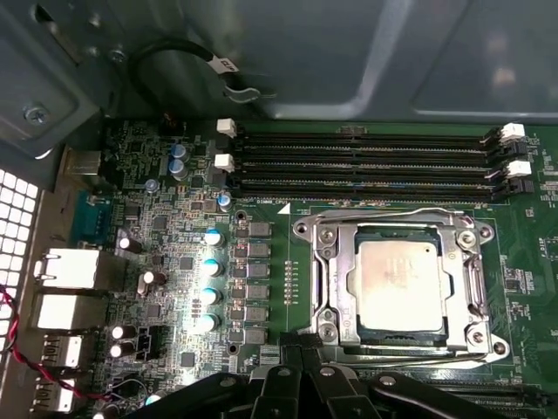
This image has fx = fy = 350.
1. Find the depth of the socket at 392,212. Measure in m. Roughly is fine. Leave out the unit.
0.18
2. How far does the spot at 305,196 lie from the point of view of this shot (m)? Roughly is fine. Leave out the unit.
0.18
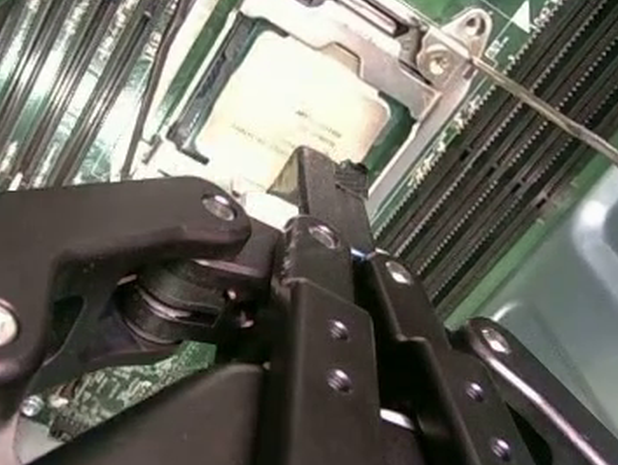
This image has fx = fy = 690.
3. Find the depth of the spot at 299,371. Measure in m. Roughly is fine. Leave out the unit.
0.08
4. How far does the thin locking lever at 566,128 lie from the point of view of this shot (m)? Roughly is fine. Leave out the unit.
0.20
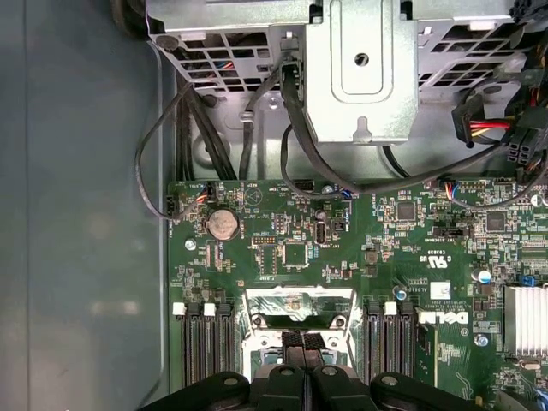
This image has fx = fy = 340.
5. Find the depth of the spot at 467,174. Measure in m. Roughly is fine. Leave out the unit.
0.23
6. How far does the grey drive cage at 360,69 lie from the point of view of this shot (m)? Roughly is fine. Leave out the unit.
0.15
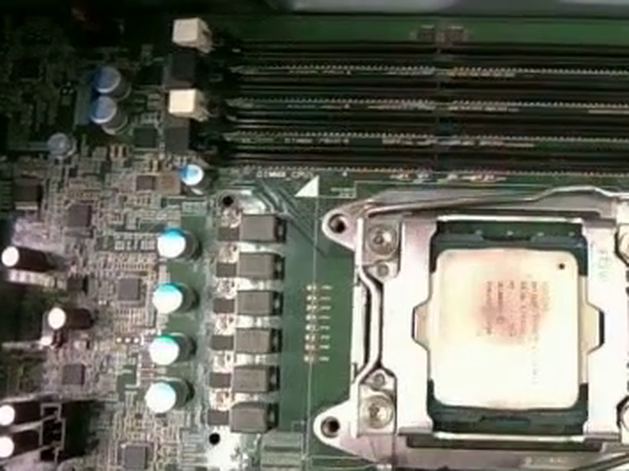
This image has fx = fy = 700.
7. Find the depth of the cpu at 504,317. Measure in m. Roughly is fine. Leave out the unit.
0.18
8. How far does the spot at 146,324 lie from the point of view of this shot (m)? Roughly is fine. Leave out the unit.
0.20
